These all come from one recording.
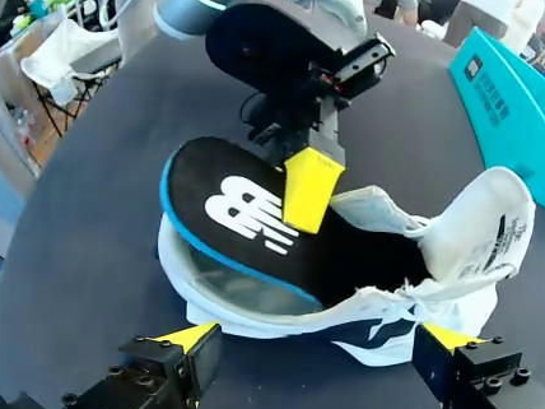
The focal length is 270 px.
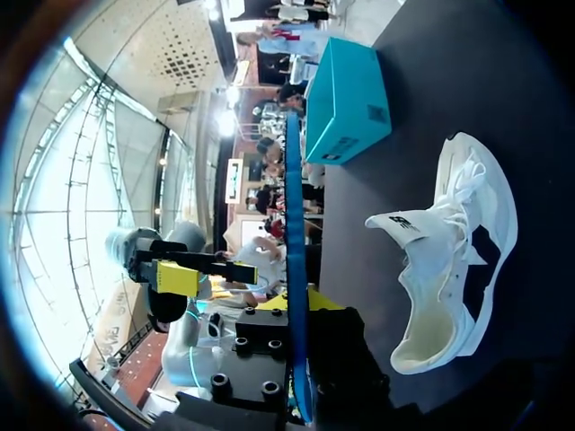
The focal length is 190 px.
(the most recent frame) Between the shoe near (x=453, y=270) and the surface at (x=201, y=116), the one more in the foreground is the shoe near (x=453, y=270).
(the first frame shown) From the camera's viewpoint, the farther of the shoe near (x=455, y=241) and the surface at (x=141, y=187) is the surface at (x=141, y=187).
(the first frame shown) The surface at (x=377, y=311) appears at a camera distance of 12 cm.
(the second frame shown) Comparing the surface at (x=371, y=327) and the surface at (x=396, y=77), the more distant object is the surface at (x=371, y=327).
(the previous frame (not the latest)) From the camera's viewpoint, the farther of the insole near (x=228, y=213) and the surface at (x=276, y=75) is the surface at (x=276, y=75).
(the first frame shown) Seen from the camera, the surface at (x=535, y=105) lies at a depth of 22 cm.
